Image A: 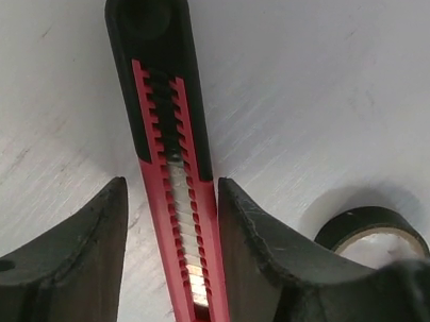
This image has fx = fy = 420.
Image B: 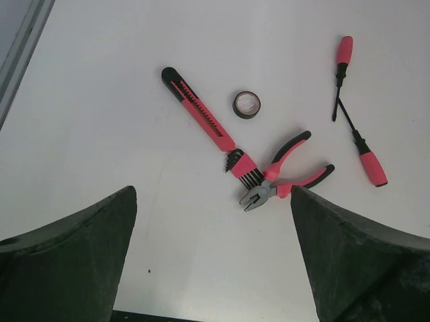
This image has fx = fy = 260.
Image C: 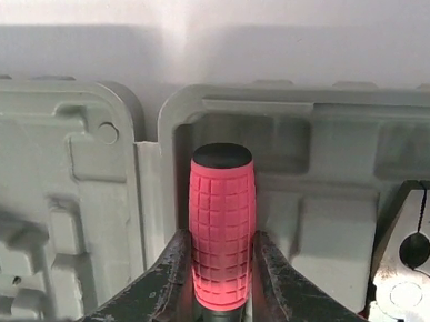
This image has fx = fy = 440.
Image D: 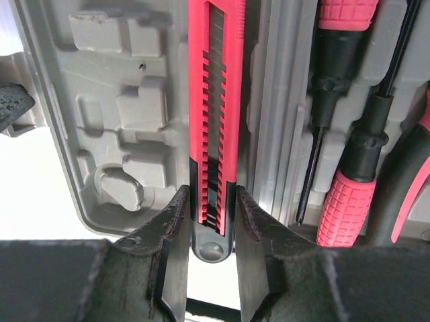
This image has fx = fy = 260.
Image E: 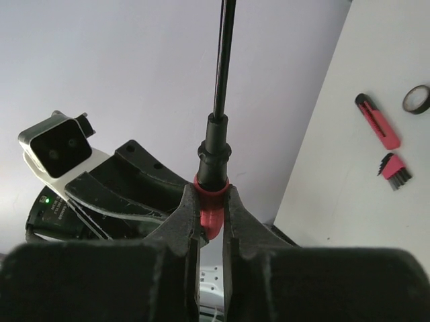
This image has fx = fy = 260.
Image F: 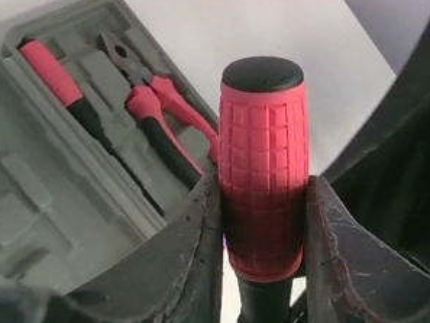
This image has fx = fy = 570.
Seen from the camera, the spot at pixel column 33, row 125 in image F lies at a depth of 40 cm.
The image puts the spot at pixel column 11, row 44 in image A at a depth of 13 cm.
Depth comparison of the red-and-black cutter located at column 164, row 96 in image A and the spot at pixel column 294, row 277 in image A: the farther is the red-and-black cutter located at column 164, row 96 in image A.
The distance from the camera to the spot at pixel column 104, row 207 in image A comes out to 11 cm.
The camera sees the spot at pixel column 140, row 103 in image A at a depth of 13 cm.
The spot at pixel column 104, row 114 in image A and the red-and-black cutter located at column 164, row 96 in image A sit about 3 cm from each other.
